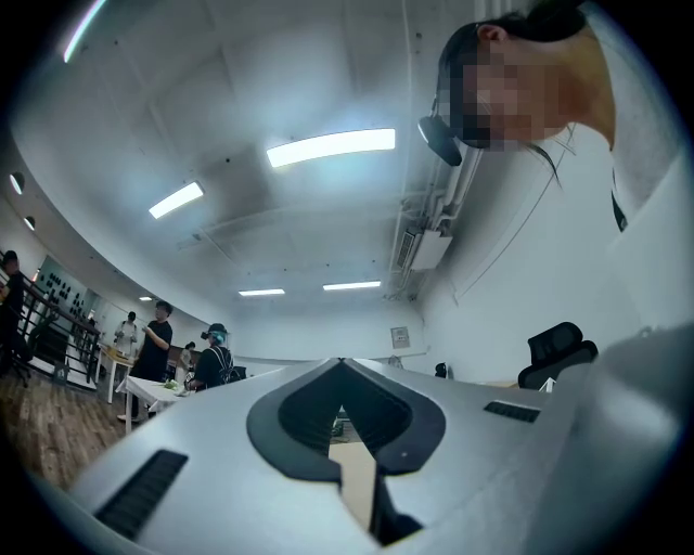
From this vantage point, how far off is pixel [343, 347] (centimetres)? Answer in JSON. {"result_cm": 428.2}
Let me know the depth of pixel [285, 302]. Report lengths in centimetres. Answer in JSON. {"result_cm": 504.9}
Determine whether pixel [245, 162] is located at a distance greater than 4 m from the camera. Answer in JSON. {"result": false}
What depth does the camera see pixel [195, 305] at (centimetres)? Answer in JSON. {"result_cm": 329.1}
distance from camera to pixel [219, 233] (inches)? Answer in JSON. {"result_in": 108.6}
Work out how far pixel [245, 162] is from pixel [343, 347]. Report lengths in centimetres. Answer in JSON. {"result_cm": 458.4}
